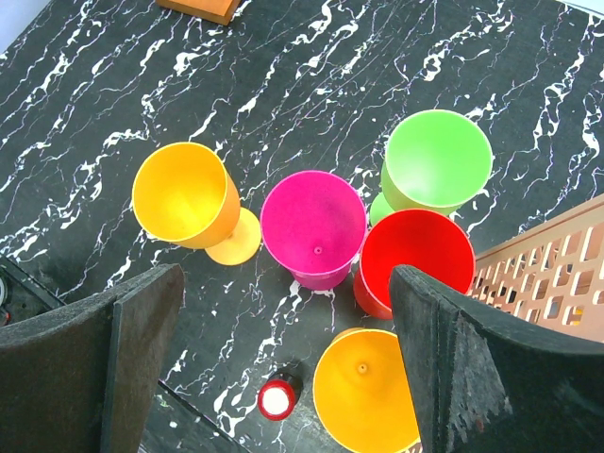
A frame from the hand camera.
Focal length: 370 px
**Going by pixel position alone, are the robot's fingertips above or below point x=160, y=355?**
The robot's fingertips appear above point x=160, y=355 in the image.

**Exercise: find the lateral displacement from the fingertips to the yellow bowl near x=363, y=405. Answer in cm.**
6.1 centimetres to the right, roughly.

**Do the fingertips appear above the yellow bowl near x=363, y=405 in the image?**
Yes.

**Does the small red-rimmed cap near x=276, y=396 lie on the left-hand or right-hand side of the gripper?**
left

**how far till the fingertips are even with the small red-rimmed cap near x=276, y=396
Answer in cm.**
1.7 centimetres.

